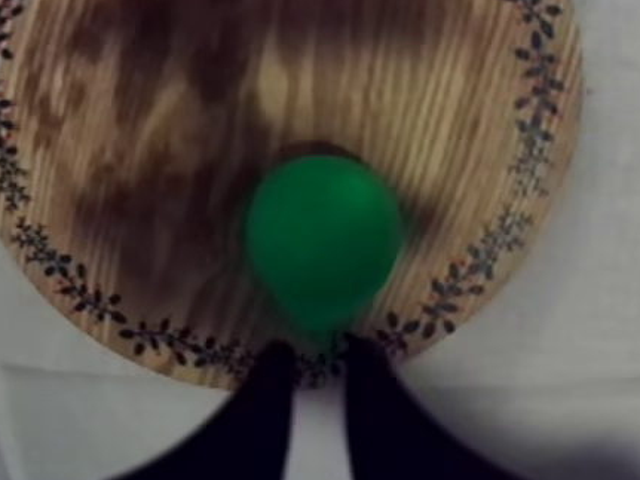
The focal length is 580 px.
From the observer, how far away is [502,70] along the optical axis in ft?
0.794

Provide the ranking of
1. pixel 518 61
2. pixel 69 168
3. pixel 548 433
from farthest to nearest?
pixel 548 433, pixel 69 168, pixel 518 61

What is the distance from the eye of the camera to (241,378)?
0.281 metres

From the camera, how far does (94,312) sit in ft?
0.914

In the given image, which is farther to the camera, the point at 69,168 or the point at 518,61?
the point at 69,168

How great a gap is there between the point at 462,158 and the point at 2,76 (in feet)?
0.748

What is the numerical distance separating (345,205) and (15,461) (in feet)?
0.907

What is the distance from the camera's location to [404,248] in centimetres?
26.7

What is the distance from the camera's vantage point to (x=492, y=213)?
257 millimetres

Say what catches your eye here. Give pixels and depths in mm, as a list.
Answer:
- board (170, 82): 255 mm
- pear (324, 240): 225 mm

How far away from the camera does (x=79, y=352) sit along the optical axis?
11.56 inches

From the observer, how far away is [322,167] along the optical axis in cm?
22.2

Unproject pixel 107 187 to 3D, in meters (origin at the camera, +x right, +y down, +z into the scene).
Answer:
(-0.103, -0.025, 0.267)

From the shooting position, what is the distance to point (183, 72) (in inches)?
9.97

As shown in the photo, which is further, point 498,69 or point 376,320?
point 376,320

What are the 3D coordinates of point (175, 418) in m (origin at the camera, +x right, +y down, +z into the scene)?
(-0.080, 0.098, 0.302)

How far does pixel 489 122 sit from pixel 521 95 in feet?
0.065

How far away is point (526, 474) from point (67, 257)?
0.927ft
